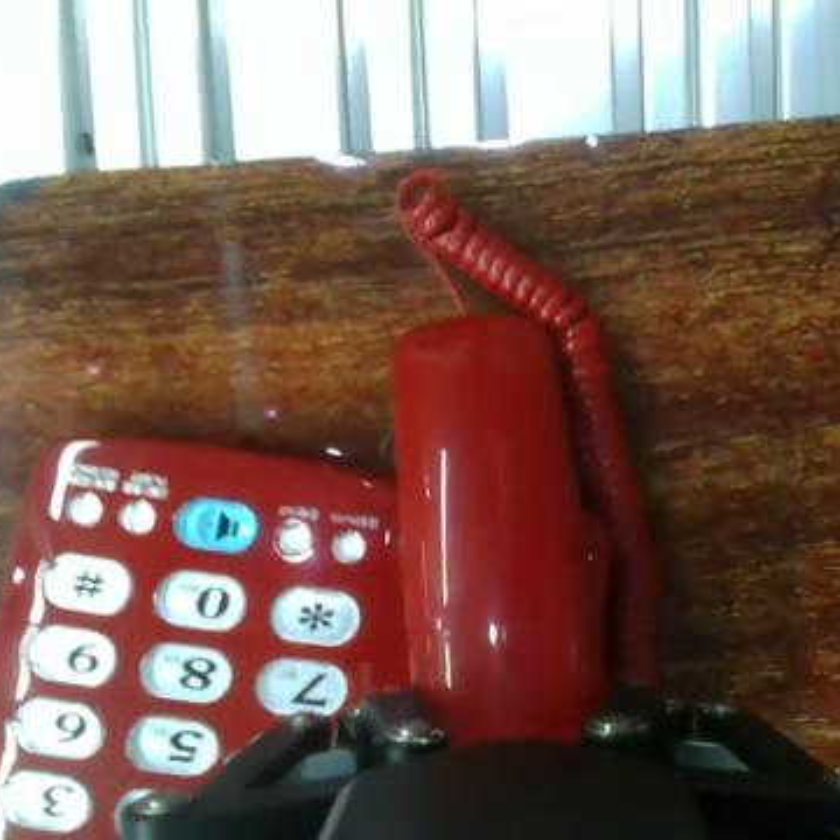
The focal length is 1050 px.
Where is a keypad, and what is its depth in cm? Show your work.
Location: (185, 668)
Edges: (143, 668), (231, 679)
Apparent size = √((231 - 143)² + (679 - 668)²) = 89 px
Physical size ≈ 2.3 cm
Depth = focal length · physical size / apparent size = 1050 · 2.3 / 89 = 27.1 cm
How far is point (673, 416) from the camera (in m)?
0.311
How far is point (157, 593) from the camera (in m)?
0.279
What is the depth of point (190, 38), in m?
0.303
